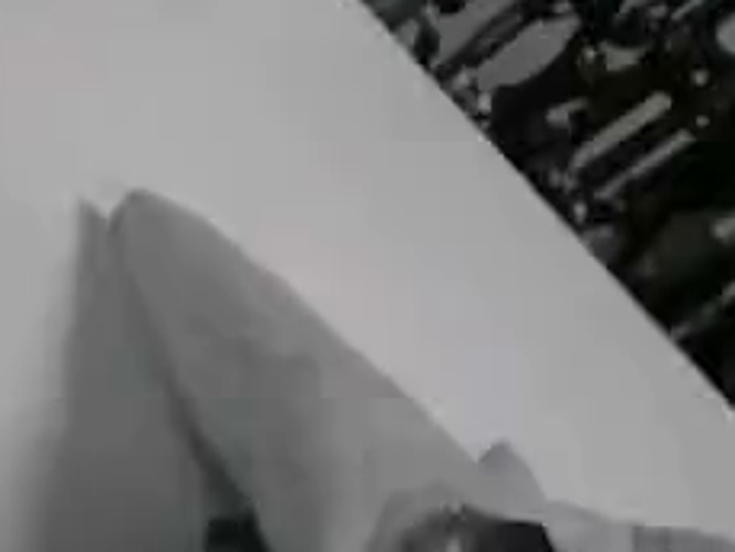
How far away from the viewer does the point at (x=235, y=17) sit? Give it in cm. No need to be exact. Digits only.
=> 42
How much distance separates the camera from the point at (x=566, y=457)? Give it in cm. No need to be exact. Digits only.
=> 45
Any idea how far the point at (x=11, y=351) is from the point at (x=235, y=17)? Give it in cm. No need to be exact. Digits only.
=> 23
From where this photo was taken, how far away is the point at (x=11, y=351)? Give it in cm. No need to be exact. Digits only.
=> 22
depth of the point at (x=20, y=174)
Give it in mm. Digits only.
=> 255
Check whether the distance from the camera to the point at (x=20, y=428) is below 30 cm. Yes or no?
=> yes
